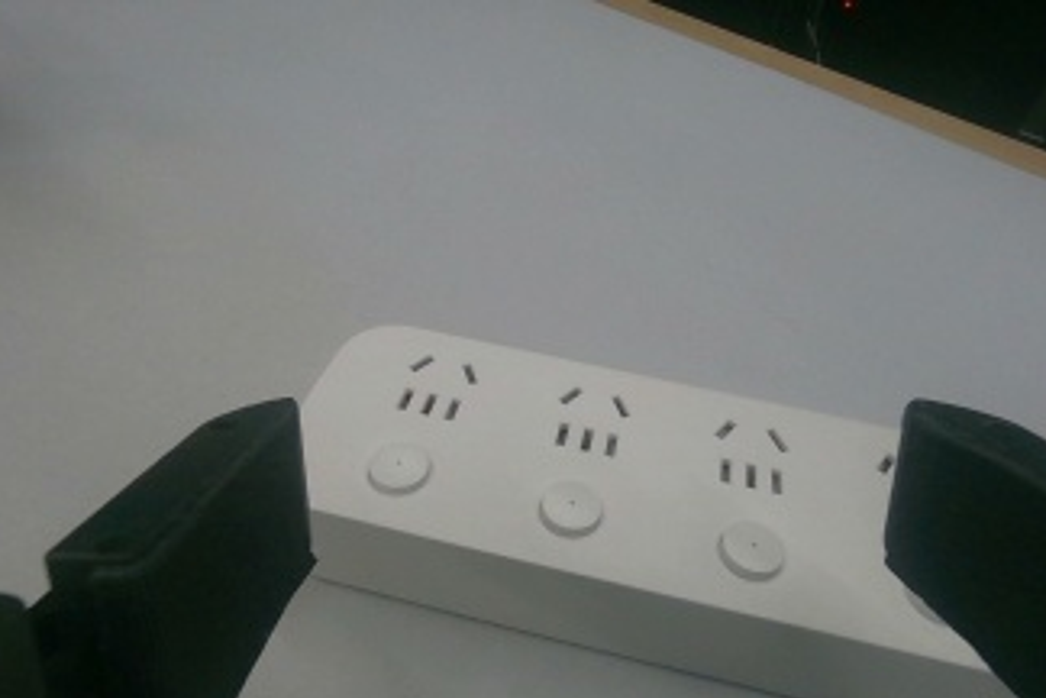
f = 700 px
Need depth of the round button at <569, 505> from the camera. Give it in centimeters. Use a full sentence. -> The distance from the camera to the round button at <569, 505> is 16 centimeters.
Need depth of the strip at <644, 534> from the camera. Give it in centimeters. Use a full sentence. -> The distance from the camera to the strip at <644, 534> is 16 centimeters.
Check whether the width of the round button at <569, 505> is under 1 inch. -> Yes.
